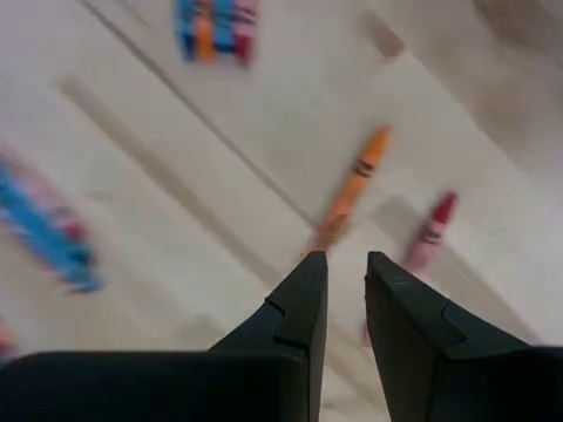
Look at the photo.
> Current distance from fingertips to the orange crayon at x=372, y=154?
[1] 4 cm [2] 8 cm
2
